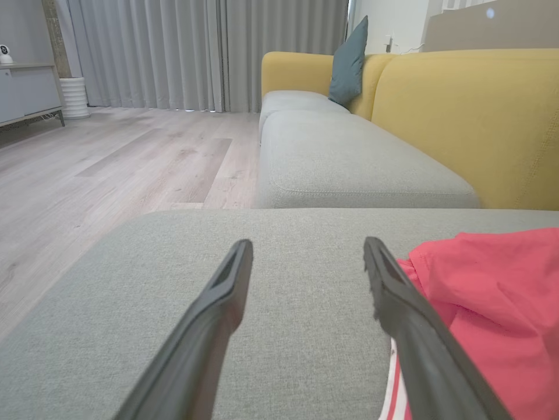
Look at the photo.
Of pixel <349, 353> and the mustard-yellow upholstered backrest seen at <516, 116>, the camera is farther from the mustard-yellow upholstered backrest seen at <516, 116>.
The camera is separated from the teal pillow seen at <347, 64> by 1781 millimetres.
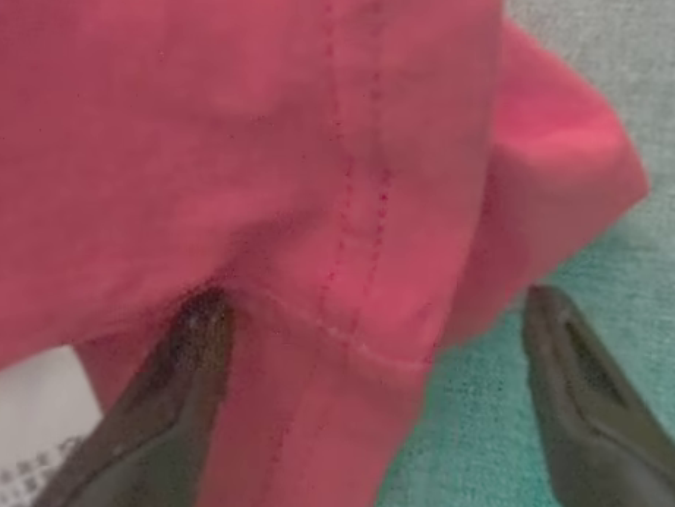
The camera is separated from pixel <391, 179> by 84 millimetres.
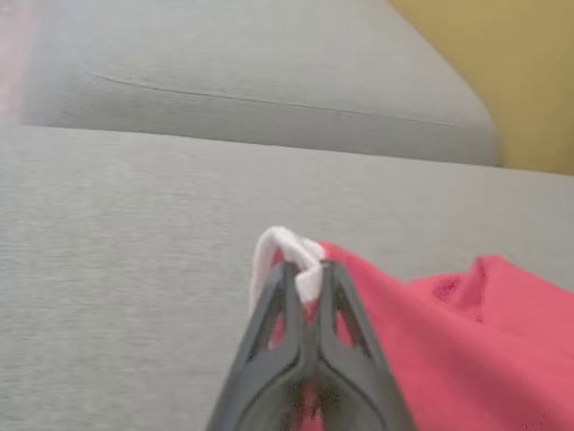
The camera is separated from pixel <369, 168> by 426 millimetres.
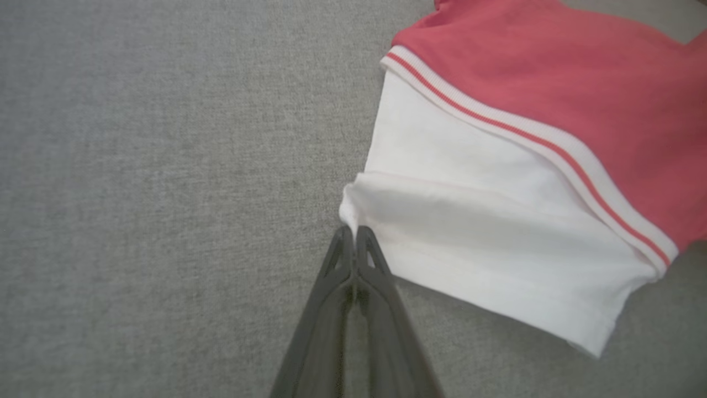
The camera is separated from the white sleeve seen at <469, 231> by 107 millimetres.
